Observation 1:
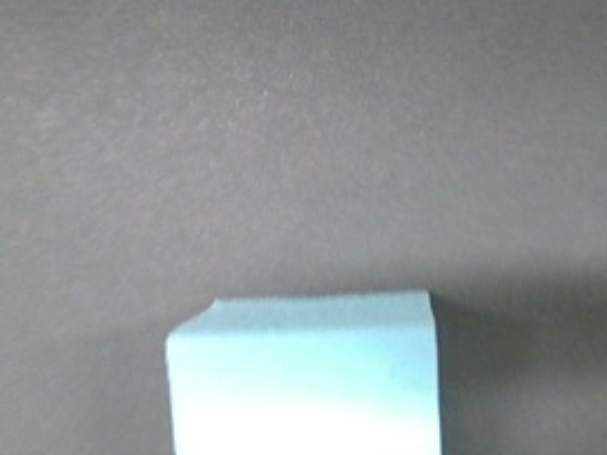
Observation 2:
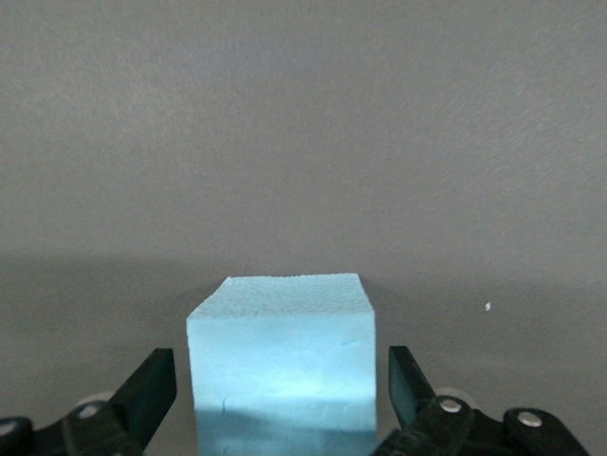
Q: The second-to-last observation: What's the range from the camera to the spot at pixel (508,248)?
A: Approx. 23.0 centimeters.
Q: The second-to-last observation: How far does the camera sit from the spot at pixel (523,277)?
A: Approx. 23.0 centimeters.
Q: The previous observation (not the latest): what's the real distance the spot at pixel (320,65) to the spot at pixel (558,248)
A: Approx. 8.0 centimeters.
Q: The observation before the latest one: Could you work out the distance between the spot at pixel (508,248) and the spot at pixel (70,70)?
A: Approx. 12.6 centimeters.
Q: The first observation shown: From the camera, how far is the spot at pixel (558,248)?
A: Approx. 22.9 centimeters.
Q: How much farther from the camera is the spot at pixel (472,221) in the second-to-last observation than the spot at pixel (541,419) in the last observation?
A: 13.6 centimeters.
